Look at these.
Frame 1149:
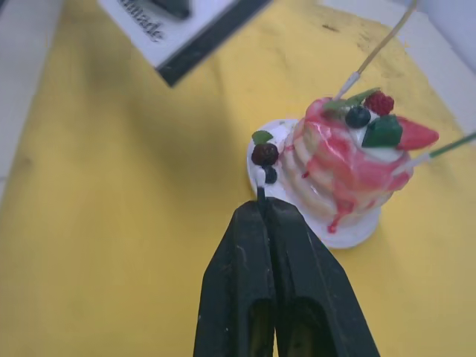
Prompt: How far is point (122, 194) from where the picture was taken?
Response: 18.5 centimetres.

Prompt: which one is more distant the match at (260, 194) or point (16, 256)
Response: Point (16, 256).

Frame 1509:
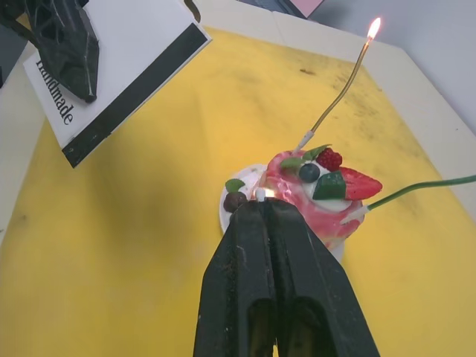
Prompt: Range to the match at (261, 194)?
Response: 10.2 centimetres.

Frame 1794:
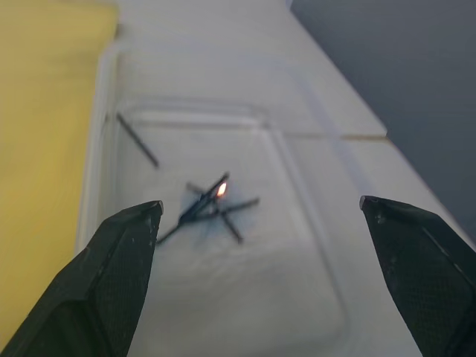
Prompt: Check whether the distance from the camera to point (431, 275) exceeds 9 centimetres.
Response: No.

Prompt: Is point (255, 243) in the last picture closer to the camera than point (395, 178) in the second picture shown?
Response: Yes.

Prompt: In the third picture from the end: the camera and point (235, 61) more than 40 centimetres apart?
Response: No.

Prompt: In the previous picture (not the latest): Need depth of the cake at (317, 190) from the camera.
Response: 20.1 centimetres.

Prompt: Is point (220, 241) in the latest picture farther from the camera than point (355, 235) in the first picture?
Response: No.

